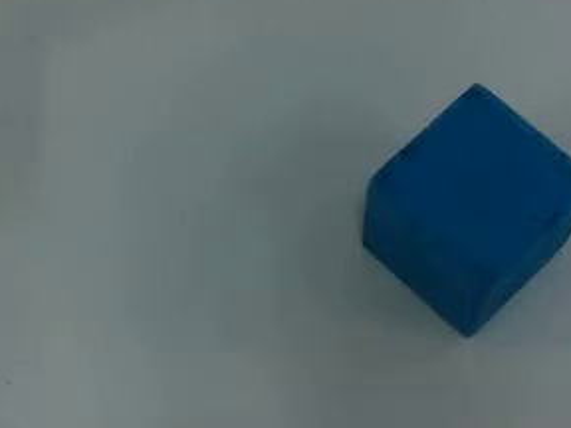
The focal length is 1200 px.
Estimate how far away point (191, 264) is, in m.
0.404
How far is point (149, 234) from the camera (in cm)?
40.9
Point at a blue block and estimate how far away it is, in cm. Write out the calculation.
Position in the image: (474, 207)
Opposite edges: (401, 278), (544, 135)
Size in pixels = sqrt((544 - 401)**2 + (278 - 135)**2) = 202 px
Actual size ~ 6.3 cm
Depth = focal length * actual size / size in pixels = 1200 * 6.3 / 202 = 37.4 cm
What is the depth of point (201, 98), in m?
0.426
